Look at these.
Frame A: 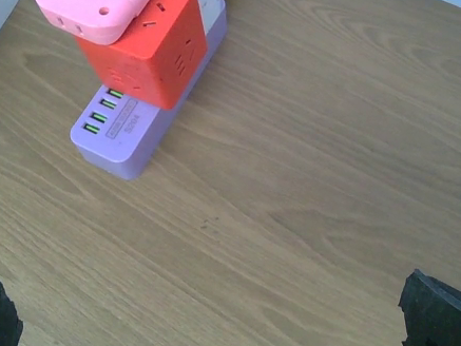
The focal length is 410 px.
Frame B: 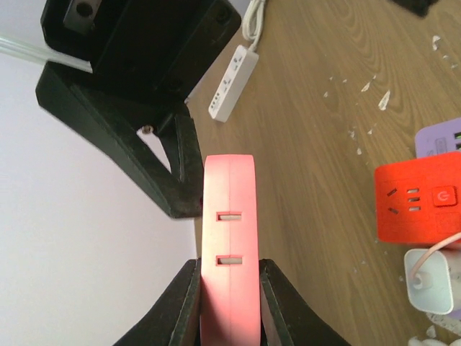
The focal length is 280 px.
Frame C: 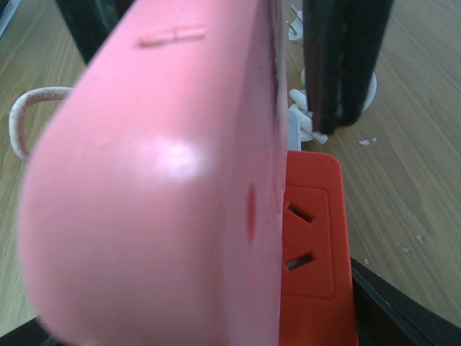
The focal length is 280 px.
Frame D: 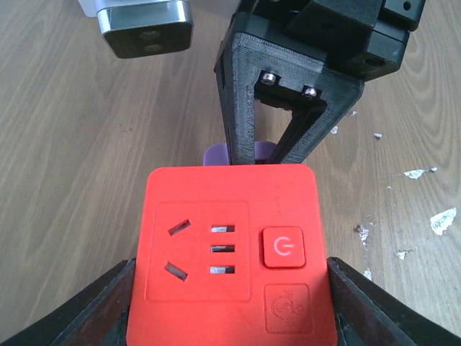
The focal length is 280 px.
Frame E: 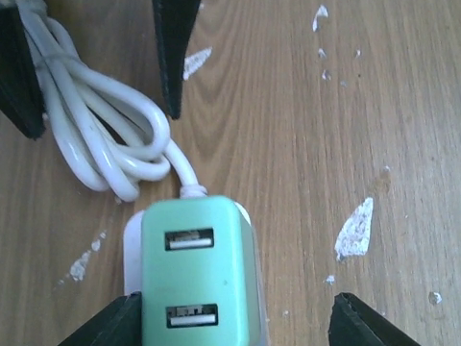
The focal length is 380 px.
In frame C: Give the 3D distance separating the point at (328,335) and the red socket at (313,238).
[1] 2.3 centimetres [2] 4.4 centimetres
[1] 2.3 centimetres

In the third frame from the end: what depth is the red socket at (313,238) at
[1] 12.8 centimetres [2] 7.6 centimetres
[2] 7.6 centimetres

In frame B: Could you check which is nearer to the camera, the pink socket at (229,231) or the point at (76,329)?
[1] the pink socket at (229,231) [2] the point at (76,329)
[1] the pink socket at (229,231)

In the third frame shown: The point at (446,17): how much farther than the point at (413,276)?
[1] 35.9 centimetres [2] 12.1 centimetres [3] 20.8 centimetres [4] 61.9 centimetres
[3] 20.8 centimetres

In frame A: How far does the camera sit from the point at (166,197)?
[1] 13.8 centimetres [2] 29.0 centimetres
[2] 29.0 centimetres

